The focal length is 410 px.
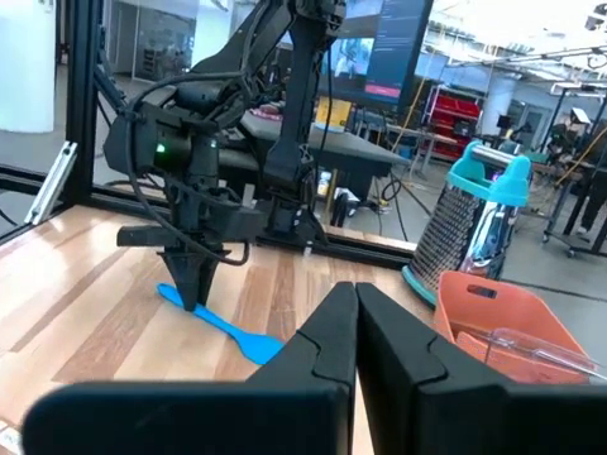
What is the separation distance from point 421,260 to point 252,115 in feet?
2.88

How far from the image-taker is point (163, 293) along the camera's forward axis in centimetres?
51.7

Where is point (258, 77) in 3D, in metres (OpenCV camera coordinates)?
(-0.055, -0.184, 0.508)

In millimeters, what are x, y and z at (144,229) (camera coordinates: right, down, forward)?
(-175, 2, 459)

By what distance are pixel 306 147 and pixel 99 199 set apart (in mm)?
377

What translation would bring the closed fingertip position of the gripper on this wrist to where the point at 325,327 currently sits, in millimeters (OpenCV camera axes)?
(-10, -1, -33)

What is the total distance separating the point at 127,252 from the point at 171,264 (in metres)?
0.15

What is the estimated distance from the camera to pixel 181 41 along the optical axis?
464.4 cm

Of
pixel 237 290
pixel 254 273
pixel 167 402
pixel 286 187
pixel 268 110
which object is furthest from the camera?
pixel 268 110

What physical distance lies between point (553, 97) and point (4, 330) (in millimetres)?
5551

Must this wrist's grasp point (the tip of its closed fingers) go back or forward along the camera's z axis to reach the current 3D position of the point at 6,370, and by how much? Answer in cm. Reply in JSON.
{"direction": "forward", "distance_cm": 25.0}

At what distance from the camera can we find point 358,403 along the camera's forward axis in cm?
41.4

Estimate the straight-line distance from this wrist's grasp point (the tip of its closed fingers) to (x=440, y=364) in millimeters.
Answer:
48

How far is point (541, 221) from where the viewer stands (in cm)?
508.2

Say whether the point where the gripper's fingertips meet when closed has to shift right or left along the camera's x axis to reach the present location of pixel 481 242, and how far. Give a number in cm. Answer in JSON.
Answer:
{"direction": "right", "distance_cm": 25.1}

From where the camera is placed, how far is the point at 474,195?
60.1 cm

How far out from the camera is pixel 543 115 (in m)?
4.72

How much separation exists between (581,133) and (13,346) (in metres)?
5.54

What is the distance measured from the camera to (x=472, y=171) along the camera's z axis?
64.3cm

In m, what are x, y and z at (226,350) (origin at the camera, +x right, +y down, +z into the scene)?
(-0.083, 0.134, 0.448)

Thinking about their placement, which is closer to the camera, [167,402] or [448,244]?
[167,402]

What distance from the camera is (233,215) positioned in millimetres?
461

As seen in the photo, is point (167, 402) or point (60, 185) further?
point (60, 185)

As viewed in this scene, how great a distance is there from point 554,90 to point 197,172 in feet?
17.54

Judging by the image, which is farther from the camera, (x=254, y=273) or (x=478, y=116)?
(x=478, y=116)

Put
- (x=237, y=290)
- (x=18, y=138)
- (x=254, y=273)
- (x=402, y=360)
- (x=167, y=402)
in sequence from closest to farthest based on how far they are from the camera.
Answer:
(x=167, y=402) → (x=402, y=360) → (x=237, y=290) → (x=254, y=273) → (x=18, y=138)

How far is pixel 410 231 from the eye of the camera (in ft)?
11.42
